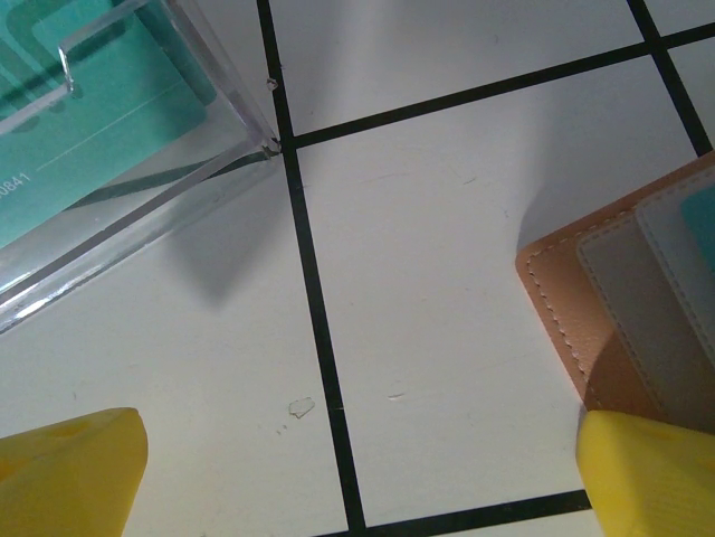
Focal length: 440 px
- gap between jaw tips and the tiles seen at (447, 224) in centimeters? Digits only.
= 5
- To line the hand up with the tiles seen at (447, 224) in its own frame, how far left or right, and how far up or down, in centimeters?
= right: 2 and up: 3
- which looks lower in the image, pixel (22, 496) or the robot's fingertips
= pixel (22, 496)
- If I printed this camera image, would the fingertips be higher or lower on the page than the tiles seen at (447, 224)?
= lower
